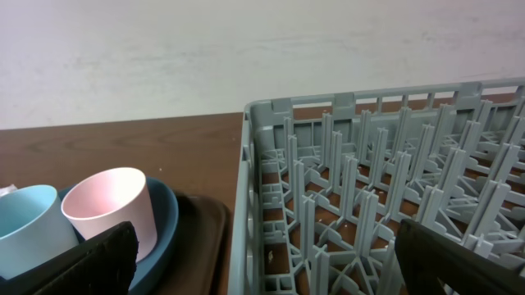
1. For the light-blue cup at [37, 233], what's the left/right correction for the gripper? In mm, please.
Left by 196 mm
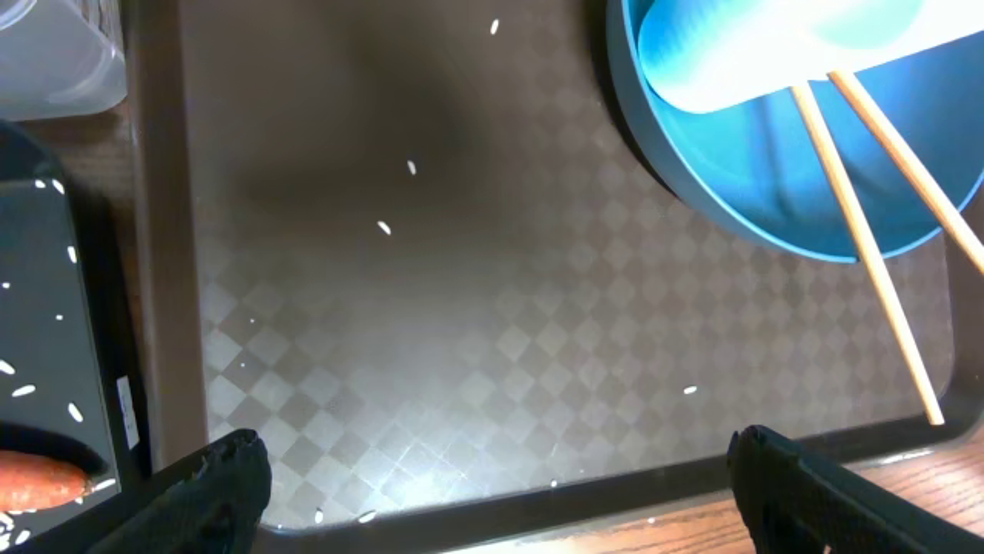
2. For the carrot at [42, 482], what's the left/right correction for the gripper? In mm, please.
Left by 144 mm
